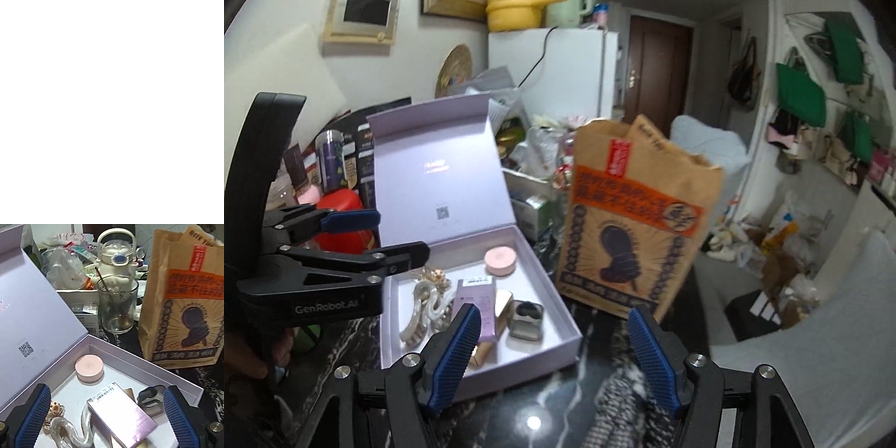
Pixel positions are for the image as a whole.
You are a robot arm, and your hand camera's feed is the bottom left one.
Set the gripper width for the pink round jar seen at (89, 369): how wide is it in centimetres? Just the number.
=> 5.0
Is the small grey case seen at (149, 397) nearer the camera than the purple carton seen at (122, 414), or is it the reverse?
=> purple carton
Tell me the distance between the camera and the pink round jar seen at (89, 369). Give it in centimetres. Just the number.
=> 33.7
